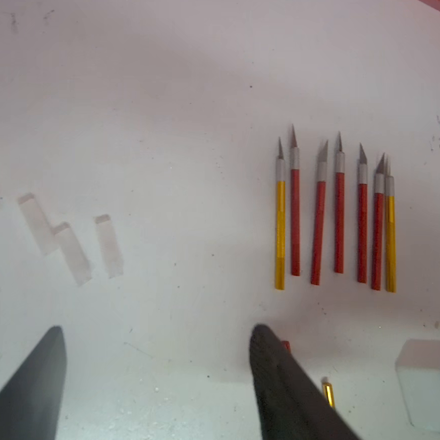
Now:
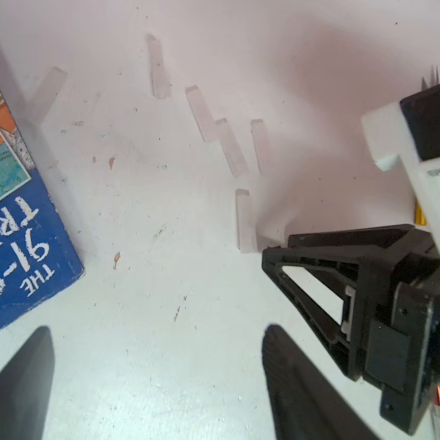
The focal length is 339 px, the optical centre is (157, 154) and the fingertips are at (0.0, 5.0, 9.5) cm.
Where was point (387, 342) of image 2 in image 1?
out of view
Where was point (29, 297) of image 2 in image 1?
out of view
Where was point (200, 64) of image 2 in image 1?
[34, 168]
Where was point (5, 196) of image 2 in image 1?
out of view
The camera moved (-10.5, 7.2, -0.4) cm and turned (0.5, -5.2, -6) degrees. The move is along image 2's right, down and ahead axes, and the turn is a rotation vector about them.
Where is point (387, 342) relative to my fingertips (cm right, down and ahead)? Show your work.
Match in image 1: out of view, so can't triangulate
Estimated depth ≈ 16.5 cm
Right of the camera ≈ 11.2 cm
Down from the camera ≈ 8.6 cm
From the fingertips = (right, down, depth) - fingertips = (11.2, 8.6, 16.5) - (0.0, 5.0, 9.5) = (11.2, 3.6, 7.0) cm
Would closing now pinch that exact spot? no
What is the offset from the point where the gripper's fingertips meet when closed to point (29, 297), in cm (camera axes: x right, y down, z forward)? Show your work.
Match in image 1: out of view, so can't triangulate
Estimated depth ≈ 19.2 cm
Right of the camera ≈ -7.3 cm
Down from the camera ≈ 7.6 cm
From the fingertips = (right, down, depth) - fingertips = (-7.3, 7.6, 19.2) - (0.0, 5.0, 9.5) = (-7.3, 2.6, 9.7) cm
Would closing now pinch that exact spot? no
